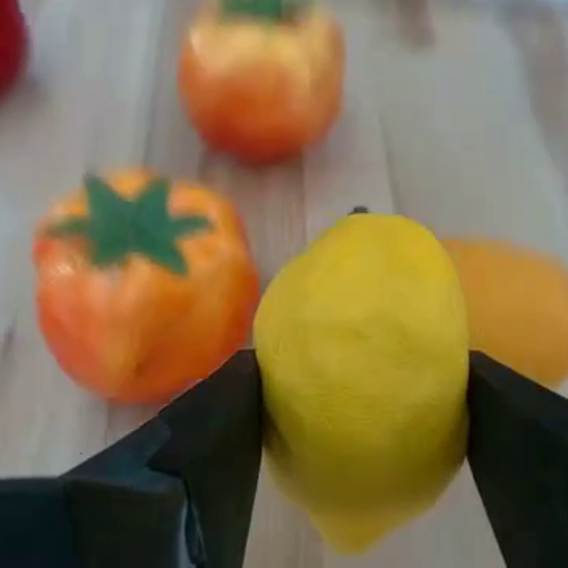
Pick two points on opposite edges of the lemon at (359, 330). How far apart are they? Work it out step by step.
Physical span ~ 6.5 cm
Edge pixels: (348, 218), (381, 537)
Span in the image = sqrt((381 - 348)**2 + (537 - 218)**2) = 321 px
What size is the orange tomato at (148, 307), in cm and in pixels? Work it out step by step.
Physical span ~ 7.9 cm
Edge pixels: (138, 170), (156, 401)
Span in the image = sqrt((156 - 138)**2 + (401 - 170)**2) = 232 px
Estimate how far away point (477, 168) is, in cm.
27.0
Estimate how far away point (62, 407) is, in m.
0.190
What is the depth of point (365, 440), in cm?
8.9
